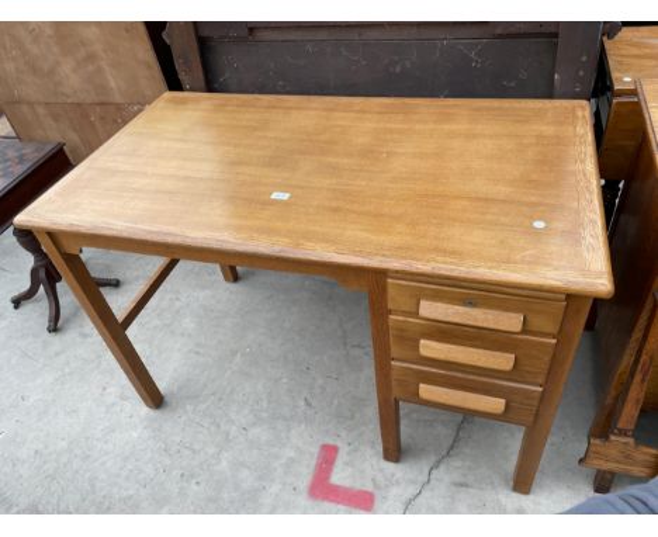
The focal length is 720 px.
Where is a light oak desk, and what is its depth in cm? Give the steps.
Location: (374, 228)
Opposite edges: (71, 173), (610, 279)
Apparent size = √((610 − 71)² + (279 − 173)²) = 549 px
True size ≈ 131.3 cm
Distance = focal length × true size ÷ apparent size = 720 × 131.3 ÷ 549 = 172.2 cm
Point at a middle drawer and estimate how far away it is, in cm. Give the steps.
Location: (471, 349)
Opposite edges: (391, 336), (550, 363)
Apparent size = √((550 − 391)² + (363 − 336)²) = 161 px
True size ≈ 36.6 cm
Distance = focal length × true size ÷ apparent size = 720 × 36.6 ÷ 161 = 163.7 cm
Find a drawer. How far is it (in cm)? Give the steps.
Location: (475, 308)
Opposite edges: (388, 295), (561, 319)
Apparent size = √((561 − 388)² + (319 − 295)²) = 175 px
True size ≈ 37.3 cm
Distance = focal length × true size ÷ apparent size = 720 × 37.3 ÷ 175 = 153.5 cm
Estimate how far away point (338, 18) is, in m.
2.12
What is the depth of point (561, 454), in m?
2.10
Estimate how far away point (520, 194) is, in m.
1.63
